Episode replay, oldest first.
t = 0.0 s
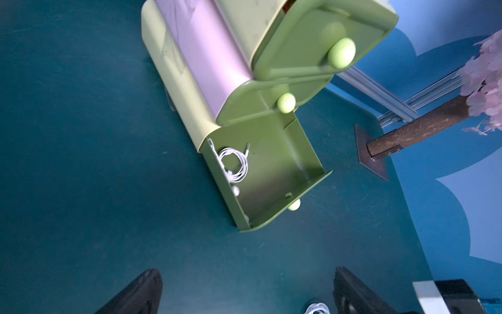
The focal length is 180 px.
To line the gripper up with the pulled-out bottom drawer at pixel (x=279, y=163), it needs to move 6 cm right.
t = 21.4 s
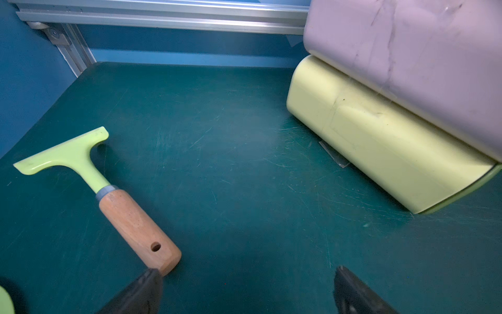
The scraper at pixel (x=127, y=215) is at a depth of 14 cm.
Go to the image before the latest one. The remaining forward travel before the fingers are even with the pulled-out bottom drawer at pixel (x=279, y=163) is 23 cm.
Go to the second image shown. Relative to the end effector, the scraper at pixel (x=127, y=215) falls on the left.
